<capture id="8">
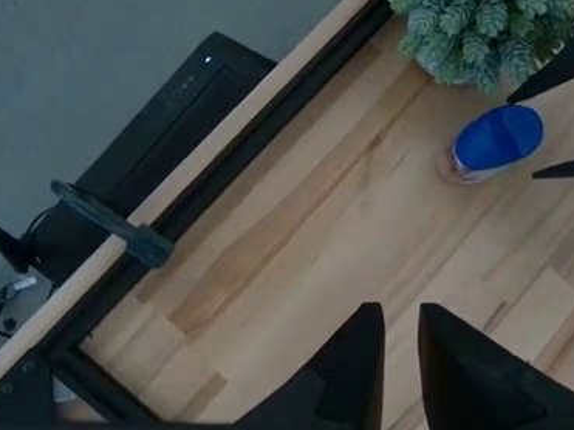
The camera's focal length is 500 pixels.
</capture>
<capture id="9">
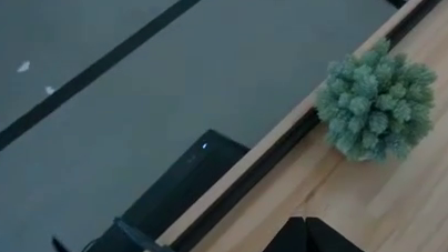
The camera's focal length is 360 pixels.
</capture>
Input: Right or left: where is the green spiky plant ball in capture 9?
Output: right
